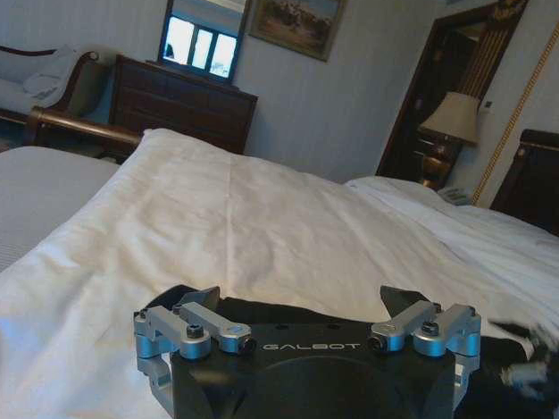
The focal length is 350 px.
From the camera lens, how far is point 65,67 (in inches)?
105.84

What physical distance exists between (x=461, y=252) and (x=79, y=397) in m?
1.122

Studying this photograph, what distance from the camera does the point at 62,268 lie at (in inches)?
18.62

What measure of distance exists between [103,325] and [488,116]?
113.76 inches

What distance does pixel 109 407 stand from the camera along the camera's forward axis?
1.066 feet

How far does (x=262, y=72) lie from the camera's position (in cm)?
345.8

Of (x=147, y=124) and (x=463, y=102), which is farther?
(x=147, y=124)

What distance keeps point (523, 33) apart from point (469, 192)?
1.149 metres

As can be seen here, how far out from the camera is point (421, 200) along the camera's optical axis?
1.575 m

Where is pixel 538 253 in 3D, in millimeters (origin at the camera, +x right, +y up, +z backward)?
(829, -140, -1111)

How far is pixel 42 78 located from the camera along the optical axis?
9.026 feet

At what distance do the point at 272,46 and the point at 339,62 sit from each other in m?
0.692

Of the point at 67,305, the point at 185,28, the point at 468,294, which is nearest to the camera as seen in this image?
the point at 67,305

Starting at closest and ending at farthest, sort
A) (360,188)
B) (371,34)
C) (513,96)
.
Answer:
(360,188), (513,96), (371,34)

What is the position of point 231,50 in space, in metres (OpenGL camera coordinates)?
(-0.446, 1.490, -3.317)

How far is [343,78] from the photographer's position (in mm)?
3608

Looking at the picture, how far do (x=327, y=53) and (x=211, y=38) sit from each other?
1.126 m

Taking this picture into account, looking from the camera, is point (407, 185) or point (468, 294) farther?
point (407, 185)

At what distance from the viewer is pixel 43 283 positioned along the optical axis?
435 millimetres

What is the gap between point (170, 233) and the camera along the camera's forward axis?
2.191 feet

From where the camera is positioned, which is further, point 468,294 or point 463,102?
point 463,102

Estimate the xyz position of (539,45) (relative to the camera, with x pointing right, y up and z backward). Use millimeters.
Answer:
(1706, 1077, -2296)

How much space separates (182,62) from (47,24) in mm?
1135
